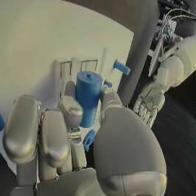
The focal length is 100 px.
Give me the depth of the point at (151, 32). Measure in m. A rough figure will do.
about 0.48 m
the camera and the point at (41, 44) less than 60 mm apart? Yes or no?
no
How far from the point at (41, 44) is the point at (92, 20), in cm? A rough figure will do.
about 9 cm
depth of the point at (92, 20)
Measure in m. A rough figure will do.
about 0.15 m
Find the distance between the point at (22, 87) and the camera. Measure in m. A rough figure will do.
about 0.10 m
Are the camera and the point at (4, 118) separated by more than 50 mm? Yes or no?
yes
